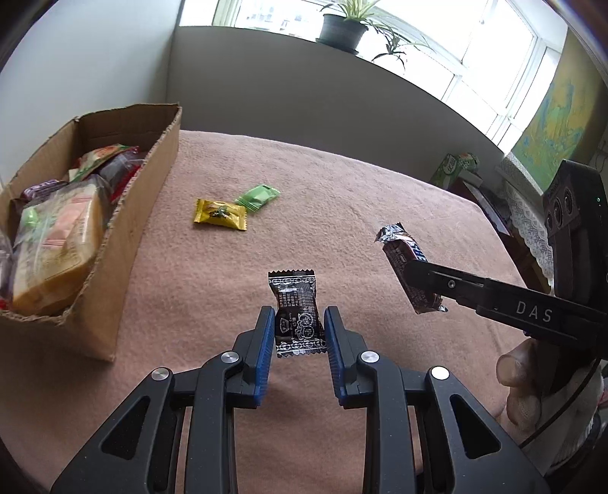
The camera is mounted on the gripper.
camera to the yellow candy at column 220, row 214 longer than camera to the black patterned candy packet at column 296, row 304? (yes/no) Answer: yes
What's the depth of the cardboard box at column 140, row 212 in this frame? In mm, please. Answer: roughly 141 mm
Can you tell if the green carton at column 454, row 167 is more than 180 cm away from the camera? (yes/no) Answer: no
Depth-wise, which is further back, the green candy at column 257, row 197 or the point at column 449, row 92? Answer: the point at column 449, row 92
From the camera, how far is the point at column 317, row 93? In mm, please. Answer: roughly 604 mm
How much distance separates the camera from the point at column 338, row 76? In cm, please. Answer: roughly 56.2 cm
